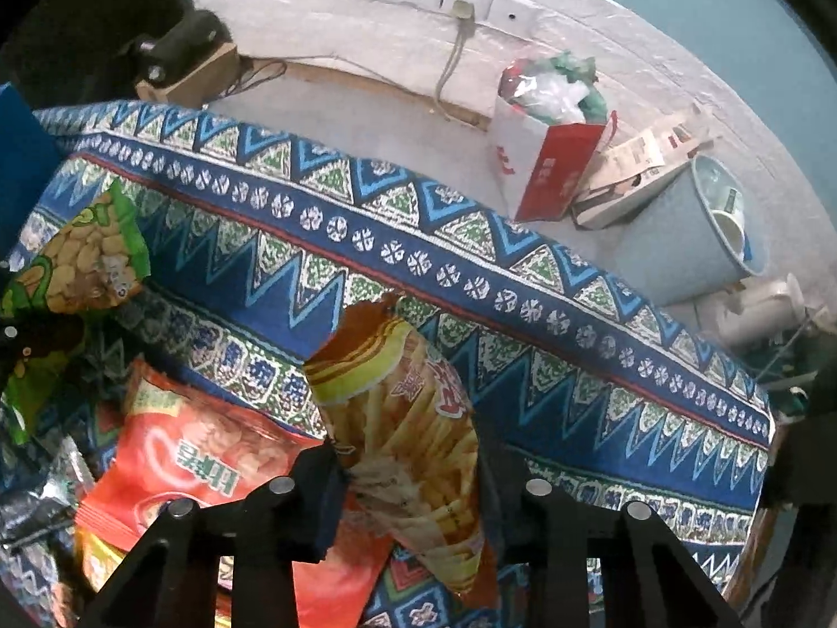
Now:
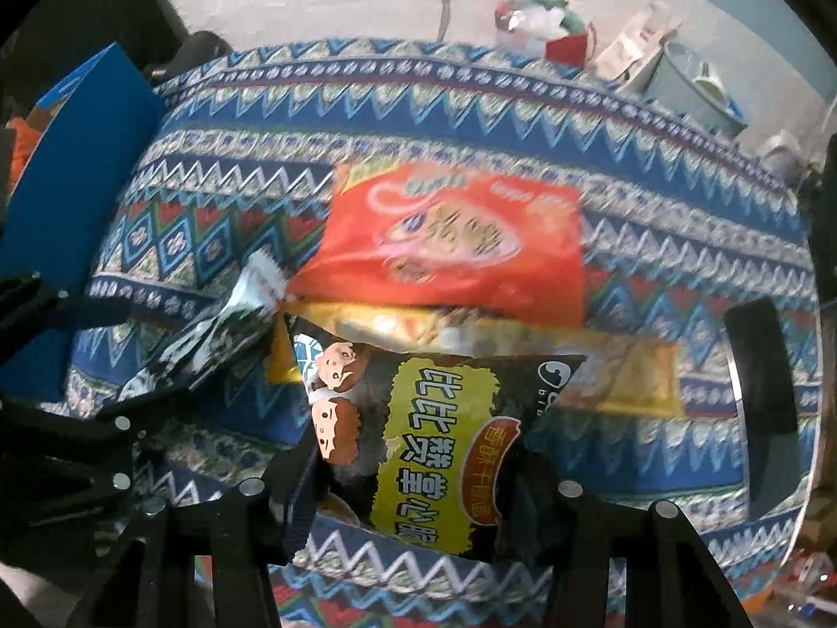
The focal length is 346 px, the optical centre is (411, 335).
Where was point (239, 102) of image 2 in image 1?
[96, 194]
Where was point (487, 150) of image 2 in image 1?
hidden
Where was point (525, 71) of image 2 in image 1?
[440, 236]
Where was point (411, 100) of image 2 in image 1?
[250, 261]
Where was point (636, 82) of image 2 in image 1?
[642, 192]
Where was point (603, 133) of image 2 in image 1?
[522, 374]
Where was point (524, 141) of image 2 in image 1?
hidden
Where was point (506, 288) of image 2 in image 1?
hidden
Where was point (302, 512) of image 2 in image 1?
on the gripper
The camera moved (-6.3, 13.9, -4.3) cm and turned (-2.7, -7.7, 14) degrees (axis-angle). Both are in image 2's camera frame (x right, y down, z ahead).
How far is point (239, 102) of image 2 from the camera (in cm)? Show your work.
Match in image 1: (96, 194)
Lens distortion: too large to triangulate
Depth by eye ≈ 20.5 cm
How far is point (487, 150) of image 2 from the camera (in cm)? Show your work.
Match in image 1: hidden, so can't triangulate
Depth by eye ≈ 19.8 cm
